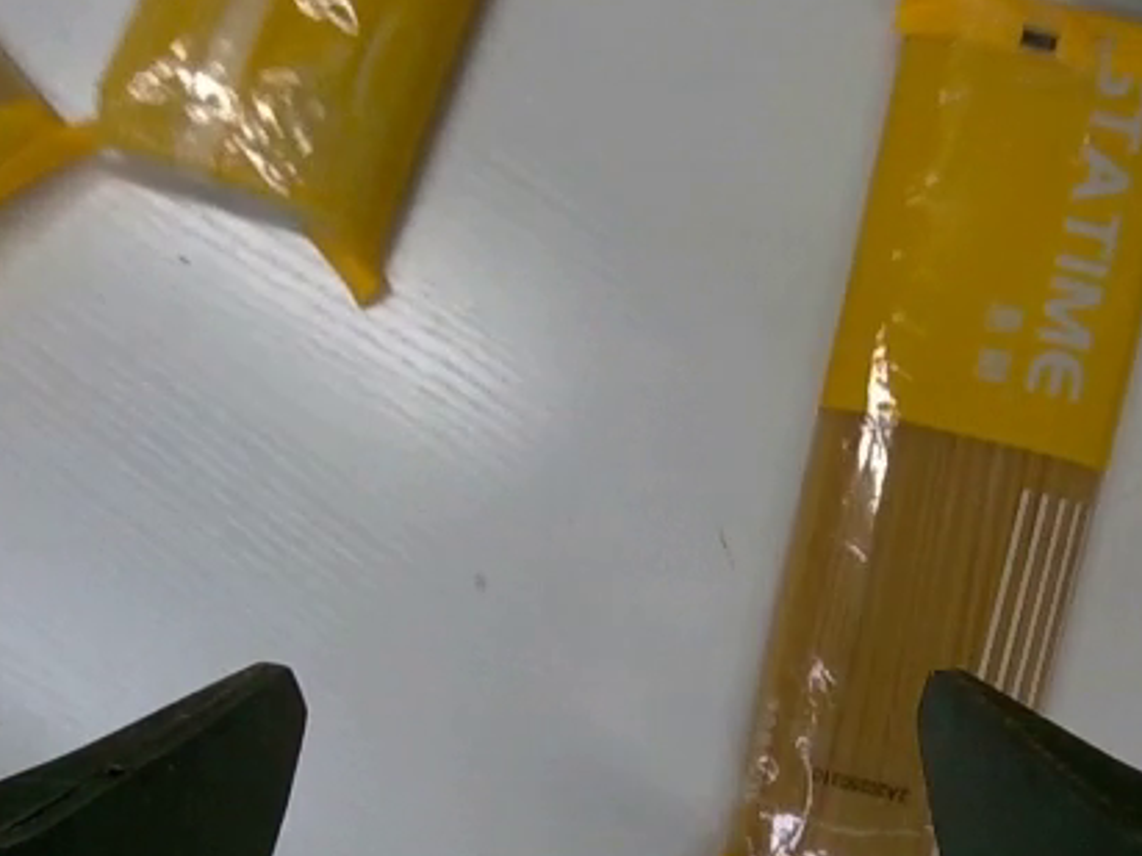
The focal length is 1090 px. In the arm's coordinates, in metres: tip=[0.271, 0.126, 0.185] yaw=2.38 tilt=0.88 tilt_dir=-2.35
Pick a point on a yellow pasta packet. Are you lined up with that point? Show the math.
Yellow pasta packet: at (281, 67)
Where the gripper would land if it went straight down: (619, 622)
Offset right in the picture ≈ -0.091 m
Offset up in the picture ≈ 0.149 m
Picture right, in the arm's axes = (cos(yaw), sin(yaw)) = (cos(2.38), sin(2.38)) = (-0.724, 0.690)
Picture up, in the arm's axes = (-sin(yaw), cos(yaw)) = (-0.690, -0.724)
Move = offset right × picture right + offset up × picture up = -0.091 × (-0.724, 0.690) + 0.149 × (-0.690, -0.724) = (-0.037, -0.171) m
Target = tip + move = (0.271, 0.126) + (-0.037, -0.171) = (0.234, -0.045) m
Length of the move = √((-0.037)² + (-0.171)²) = 0.175 m
Lined up (within 0.02 m)? 0.175 ≥ 0.02, so no
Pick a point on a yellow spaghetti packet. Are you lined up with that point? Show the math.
Yellow spaghetti packet: at (1040, 114)
Where the gripper would land if it went straight down: (619, 622)
Offset right in the picture ≈ 0.114 m
Offset up in the picture ≈ 0.140 m
Picture right, in the arm's axes = (cos(yaw), sin(yaw)) = (cos(2.38), sin(2.38)) = (-0.724, 0.690)
Picture up, in the arm's axes = (-sin(yaw), cos(yaw)) = (-0.690, -0.724)
Move = offset right × picture right + offset up × picture up = 0.114 × (-0.724, 0.690) + 0.140 × (-0.690, -0.724) = (-0.179, -0.023) m
Target = tip + move = (0.271, 0.126) + (-0.179, -0.023) = (0.092, 0.103) m
Length of the move = √((-0.179)² + (-0.023)²) = 0.180 m
Lined up (within 0.02 m)? 0.180 ≥ 0.02, so no
